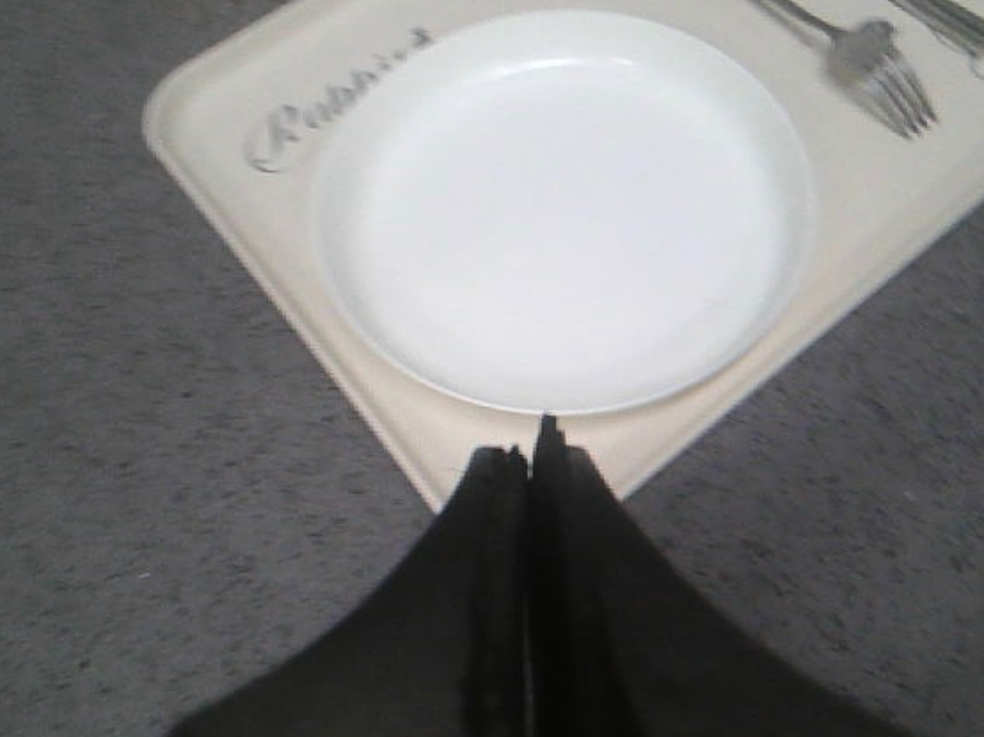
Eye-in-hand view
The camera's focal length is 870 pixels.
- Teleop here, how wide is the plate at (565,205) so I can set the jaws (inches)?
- 7.2 in
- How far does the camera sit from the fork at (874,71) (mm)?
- 356 mm
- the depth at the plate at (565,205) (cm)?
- 34.1 cm
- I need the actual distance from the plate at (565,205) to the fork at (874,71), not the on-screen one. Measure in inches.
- 5.4 in
